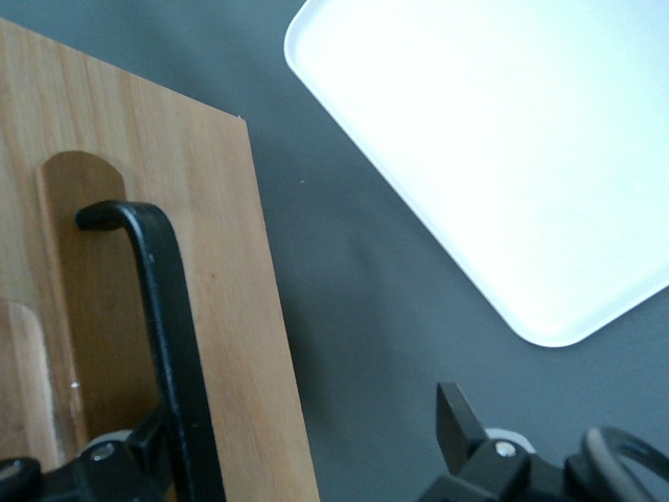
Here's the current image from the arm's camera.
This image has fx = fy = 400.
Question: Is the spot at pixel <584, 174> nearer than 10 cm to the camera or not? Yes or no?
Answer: no

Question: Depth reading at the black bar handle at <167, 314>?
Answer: 11.9 cm

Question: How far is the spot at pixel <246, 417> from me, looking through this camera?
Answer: 19.0 cm

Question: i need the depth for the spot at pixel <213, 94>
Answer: 45.4 cm

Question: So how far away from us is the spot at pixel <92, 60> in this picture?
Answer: 17.5 cm

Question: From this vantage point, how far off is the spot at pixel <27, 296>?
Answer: 13.3 cm

